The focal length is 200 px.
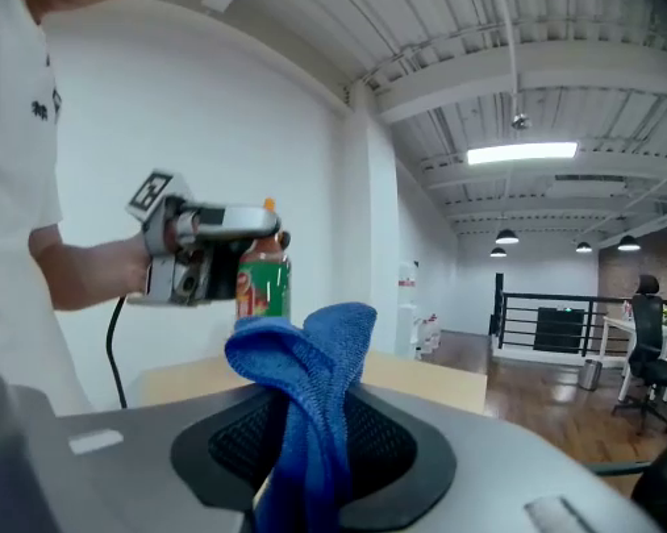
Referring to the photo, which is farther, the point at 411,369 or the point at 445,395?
the point at 411,369

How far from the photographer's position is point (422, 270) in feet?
10.362

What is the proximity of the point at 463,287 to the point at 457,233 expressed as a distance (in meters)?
1.518

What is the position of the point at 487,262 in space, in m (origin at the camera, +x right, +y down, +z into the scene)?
(4.126, -0.172, 4.672)

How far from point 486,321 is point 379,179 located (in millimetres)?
5226

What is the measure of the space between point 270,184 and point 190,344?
945 millimetres

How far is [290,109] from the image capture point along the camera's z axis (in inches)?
46.95

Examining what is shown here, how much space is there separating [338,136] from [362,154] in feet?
1.042

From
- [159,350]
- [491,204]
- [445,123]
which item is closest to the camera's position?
[159,350]

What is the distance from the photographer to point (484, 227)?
15.464ft

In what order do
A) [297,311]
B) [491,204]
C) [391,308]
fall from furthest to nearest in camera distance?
[491,204], [391,308], [297,311]

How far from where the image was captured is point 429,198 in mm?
3550

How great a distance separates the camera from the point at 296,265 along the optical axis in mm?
1221

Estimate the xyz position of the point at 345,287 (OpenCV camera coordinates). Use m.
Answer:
(0.091, 0.159, 1.502)

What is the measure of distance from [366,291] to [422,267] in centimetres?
215.2

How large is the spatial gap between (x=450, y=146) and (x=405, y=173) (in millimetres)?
829

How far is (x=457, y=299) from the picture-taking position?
4955 millimetres

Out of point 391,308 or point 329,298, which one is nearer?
point 329,298

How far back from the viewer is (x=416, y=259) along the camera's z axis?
290.9 cm

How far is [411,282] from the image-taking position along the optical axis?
206.4 cm

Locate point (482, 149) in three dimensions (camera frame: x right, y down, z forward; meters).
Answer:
(1.479, -1.177, 1.603)

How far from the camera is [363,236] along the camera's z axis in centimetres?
144.6
